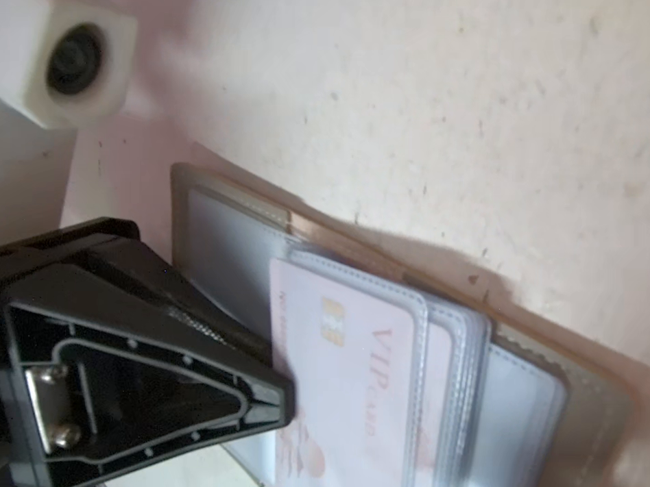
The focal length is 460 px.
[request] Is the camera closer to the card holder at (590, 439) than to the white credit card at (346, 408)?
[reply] Yep
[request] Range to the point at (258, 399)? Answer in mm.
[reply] 140 mm
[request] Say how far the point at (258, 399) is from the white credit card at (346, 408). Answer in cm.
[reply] 3.1 cm
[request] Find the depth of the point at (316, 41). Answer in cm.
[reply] 12.5 cm
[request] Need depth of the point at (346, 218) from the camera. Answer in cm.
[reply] 12.6 cm
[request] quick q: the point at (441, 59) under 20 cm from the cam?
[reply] Yep
